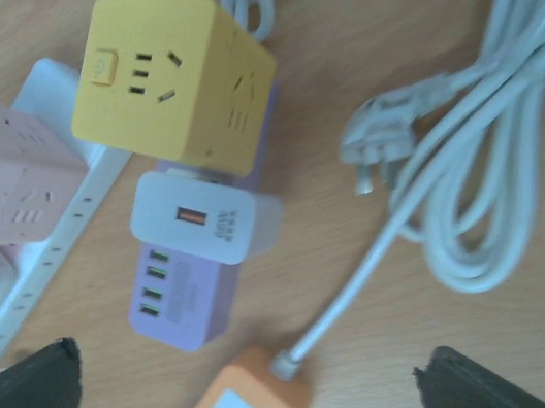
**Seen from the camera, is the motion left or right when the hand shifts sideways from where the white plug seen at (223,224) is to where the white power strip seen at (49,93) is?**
left

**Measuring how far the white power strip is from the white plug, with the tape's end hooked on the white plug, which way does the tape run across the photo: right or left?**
left

